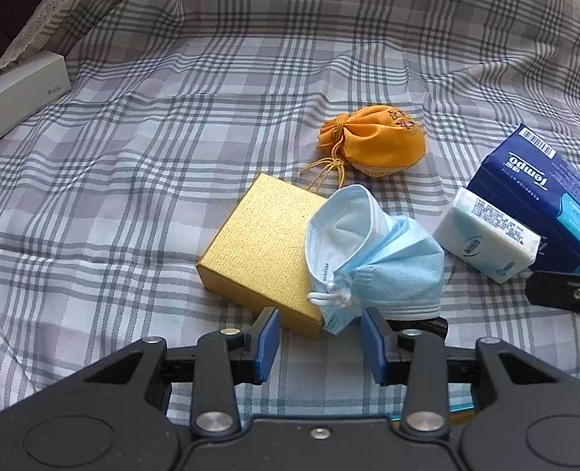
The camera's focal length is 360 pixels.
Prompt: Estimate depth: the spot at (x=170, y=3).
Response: ~0.38 m

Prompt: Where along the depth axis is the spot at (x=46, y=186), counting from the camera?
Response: ~0.29 m

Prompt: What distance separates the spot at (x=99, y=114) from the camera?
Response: ~0.34 m

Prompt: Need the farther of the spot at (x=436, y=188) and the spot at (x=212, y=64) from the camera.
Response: The spot at (x=212, y=64)

